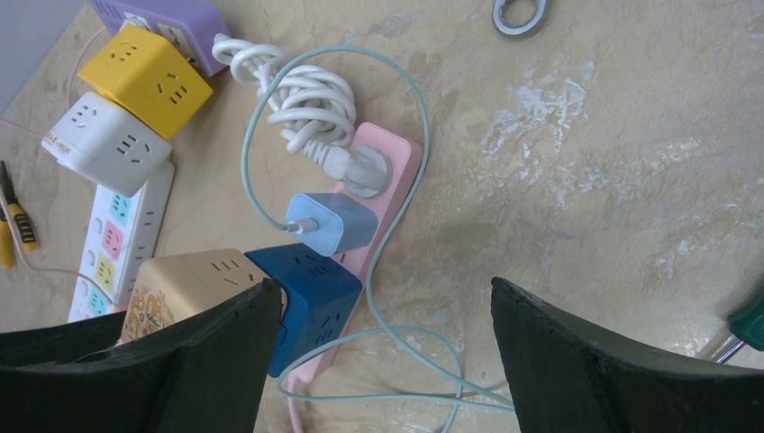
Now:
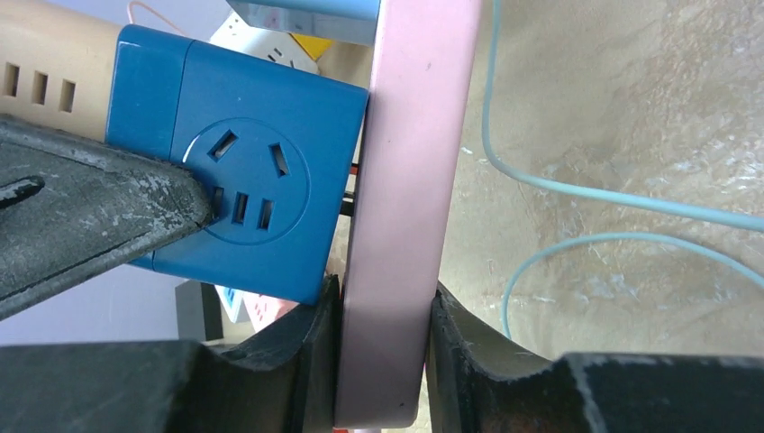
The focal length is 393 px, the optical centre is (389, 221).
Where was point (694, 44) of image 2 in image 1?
[438, 200]
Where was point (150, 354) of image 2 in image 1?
on the gripper
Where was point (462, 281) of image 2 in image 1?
hidden
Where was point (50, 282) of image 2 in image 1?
out of view
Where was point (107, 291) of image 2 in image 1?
out of view
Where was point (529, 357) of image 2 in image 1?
on the gripper
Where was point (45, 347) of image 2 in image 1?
on the gripper
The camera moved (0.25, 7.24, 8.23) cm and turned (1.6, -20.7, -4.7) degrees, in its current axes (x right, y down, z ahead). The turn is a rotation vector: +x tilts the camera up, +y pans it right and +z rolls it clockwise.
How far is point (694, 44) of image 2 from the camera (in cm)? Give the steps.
In image 1: (438, 200)
Lens distortion: small
With the camera's turn undone = (438, 200) rotated by (-1.6, 20.7, 4.7) degrees = (597, 220)
Shift in y = 220 − 44 = 176 px
Pixels from centre = 220 − 221 = -1 px
Depth = (focal length × move down − pixels from centre × move ahead) ÷ shift = (393 × 7.24 − (-1) × 8.23) ÷ 176 = (2845.32 − (-8.23)) ÷ 176 = 2853.55 ÷ 176 = 16.2 cm
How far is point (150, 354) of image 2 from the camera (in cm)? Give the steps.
In image 1: it moves with the camera, so can't triangulate
Depth by eye ≈ 3.4 cm
